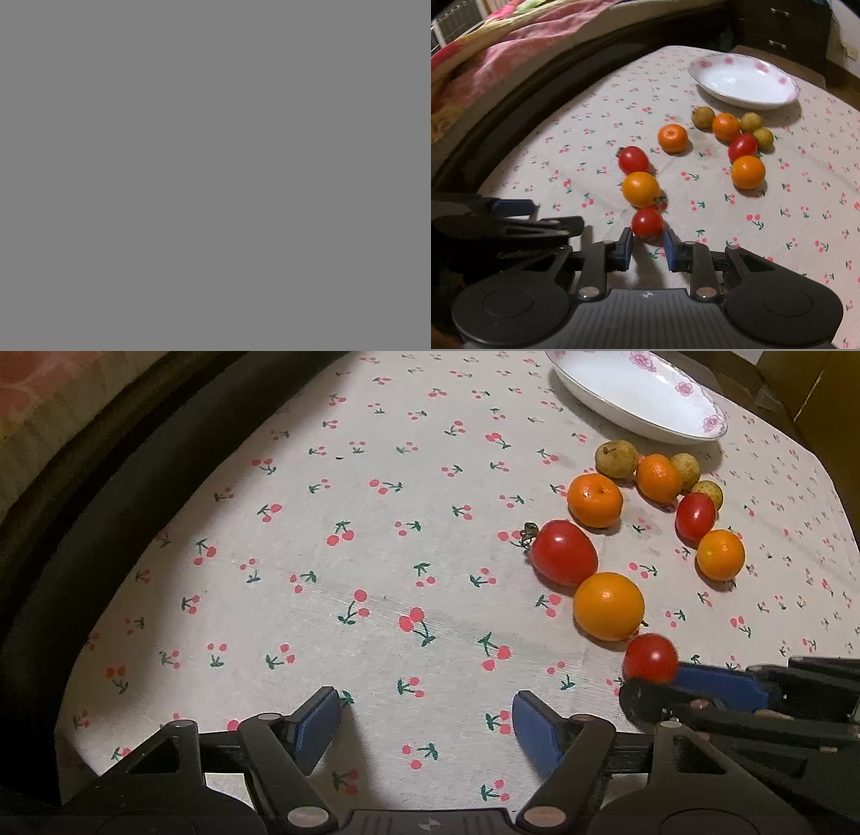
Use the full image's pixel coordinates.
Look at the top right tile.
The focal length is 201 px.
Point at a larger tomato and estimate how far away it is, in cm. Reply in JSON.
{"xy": [633, 159], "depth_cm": 19.8}
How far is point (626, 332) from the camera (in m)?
0.040
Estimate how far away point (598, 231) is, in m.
0.188
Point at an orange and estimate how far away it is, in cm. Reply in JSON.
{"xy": [641, 189], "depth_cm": 17.6}
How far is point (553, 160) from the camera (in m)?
0.253
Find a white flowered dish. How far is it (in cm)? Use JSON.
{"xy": [743, 80], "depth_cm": 28.8}
